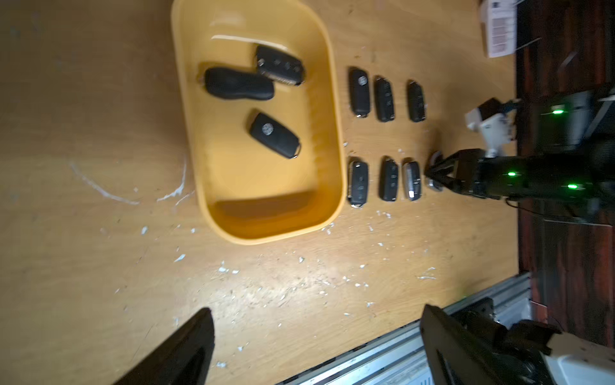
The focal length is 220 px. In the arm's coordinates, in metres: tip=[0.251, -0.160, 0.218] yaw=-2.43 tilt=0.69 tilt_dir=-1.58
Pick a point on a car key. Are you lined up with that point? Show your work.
Car key: pixel (267, 130)
Going straight down, the gripper lands at: (237, 241)
Gap right in the picture ~ 0.032 m
Gap up in the picture ~ 0.134 m
Picture right, in the arm's axes = (cos(yaw), sin(yaw)) = (cos(-2.43), sin(-2.43)) = (-0.757, -0.653)
Picture up, in the arm's axes = (-sin(yaw), cos(yaw)) = (0.653, -0.757)
Move = gap right * picture right + gap up * picture up = 0.032 * (-0.757, -0.653) + 0.134 * (0.653, -0.757) = (0.063, -0.122) m
Target = tip + move = (0.251, -0.160) + (0.063, -0.122) = (0.314, -0.282) m
Length of the move = sqrt(0.063**2 + (-0.122)**2) = 0.137 m
Lined up (within 0.02 m)? 0.137 >= 0.02, so no
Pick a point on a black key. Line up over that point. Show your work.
Black key: pixel (231, 84)
Going straight down, the gripper lands at: (237, 241)
Gap right in the picture ~ -0.012 m
Gap up in the picture ~ 0.178 m
Picture right, in the arm's axes = (cos(yaw), sin(yaw)) = (cos(-2.43), sin(-2.43)) = (-0.757, -0.653)
Picture up, in the arm's axes = (-sin(yaw), cos(yaw)) = (0.653, -0.757)
Move = gap right * picture right + gap up * picture up = -0.012 * (-0.757, -0.653) + 0.178 * (0.653, -0.757) = (0.125, -0.127) m
Target = tip + move = (0.251, -0.160) + (0.125, -0.127) = (0.376, -0.287) m
Length of the move = sqrt(0.125**2 + (-0.127)**2) = 0.178 m
Lined up already (within 0.02 m)? 0.178 >= 0.02, so no
